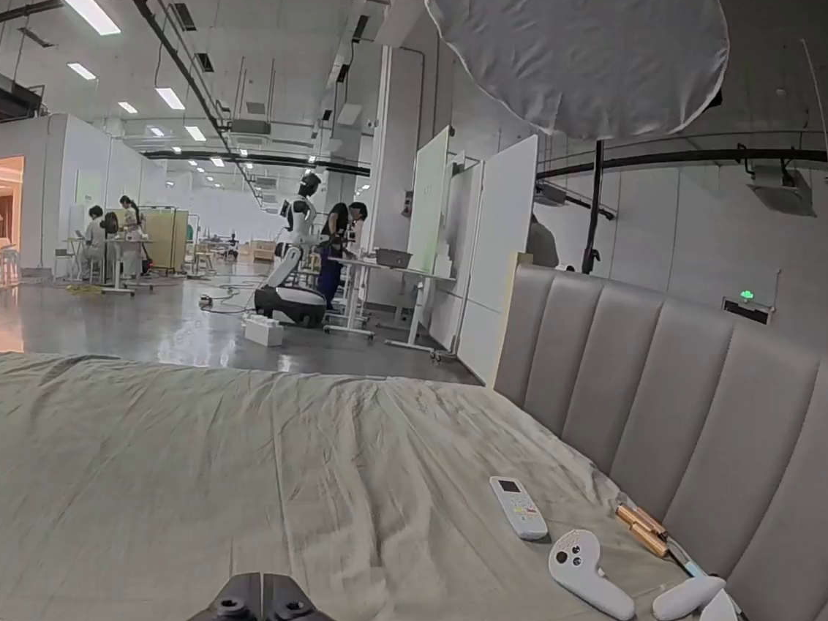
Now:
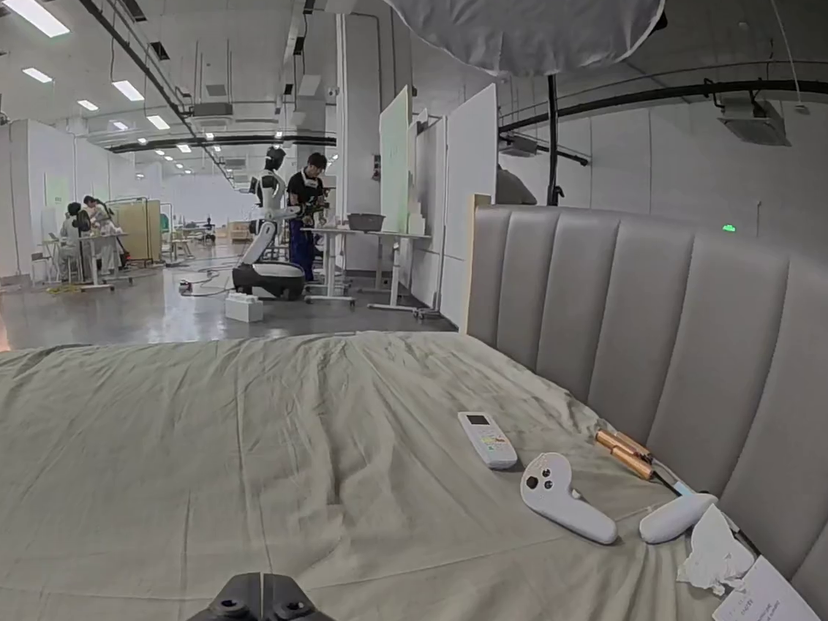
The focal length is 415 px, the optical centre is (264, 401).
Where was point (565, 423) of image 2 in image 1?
[588, 495]
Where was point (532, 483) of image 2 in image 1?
[561, 557]
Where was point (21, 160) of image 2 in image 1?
[56, 154]
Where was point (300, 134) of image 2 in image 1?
[333, 161]
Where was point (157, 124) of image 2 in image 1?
[194, 135]
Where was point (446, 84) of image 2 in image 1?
[483, 126]
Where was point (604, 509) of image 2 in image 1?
[624, 587]
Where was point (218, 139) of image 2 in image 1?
[252, 156]
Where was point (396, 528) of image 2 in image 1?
[435, 595]
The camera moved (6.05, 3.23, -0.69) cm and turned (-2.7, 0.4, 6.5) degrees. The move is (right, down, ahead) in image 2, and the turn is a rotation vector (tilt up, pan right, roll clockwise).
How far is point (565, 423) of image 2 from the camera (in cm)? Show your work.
Same point in image 1: (588, 495)
Lens distortion: too large to triangulate
Depth ≈ 55.6 cm
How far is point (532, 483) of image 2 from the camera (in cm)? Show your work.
Same point in image 1: (561, 557)
Lens distortion: too large to triangulate
Depth ≈ 39.7 cm
